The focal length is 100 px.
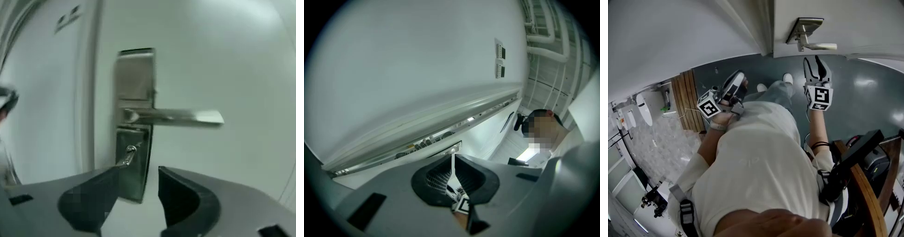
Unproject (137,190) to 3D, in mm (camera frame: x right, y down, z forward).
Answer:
(-19, 156, 198)

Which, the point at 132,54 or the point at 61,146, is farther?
the point at 61,146

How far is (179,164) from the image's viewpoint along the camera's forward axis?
0.188 m

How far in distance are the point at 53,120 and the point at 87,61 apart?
296 mm

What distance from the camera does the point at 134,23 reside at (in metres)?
0.174

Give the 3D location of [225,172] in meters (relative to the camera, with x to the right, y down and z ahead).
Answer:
(0.156, 0.106, 0.172)

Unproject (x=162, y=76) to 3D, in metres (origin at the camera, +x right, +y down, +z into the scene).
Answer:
(0.027, -0.078, 0.185)

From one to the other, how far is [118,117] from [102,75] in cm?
9.8

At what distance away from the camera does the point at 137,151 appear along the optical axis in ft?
0.624

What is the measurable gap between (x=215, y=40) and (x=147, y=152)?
25.4 centimetres

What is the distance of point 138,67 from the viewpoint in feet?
0.588

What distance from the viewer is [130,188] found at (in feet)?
0.659

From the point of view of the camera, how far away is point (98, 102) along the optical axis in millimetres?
204

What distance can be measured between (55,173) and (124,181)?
0.435m

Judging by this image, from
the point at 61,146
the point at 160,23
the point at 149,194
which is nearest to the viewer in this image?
the point at 160,23

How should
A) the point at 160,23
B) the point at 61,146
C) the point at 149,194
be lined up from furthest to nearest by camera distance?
1. the point at 61,146
2. the point at 149,194
3. the point at 160,23

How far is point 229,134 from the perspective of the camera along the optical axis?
6.68 inches

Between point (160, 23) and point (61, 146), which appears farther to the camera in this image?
point (61, 146)

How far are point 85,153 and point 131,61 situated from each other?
287mm

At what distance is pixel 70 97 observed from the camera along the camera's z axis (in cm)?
29.0

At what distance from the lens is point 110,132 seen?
0.204m

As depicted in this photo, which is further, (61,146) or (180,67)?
(61,146)

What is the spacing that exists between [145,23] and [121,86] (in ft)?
0.490
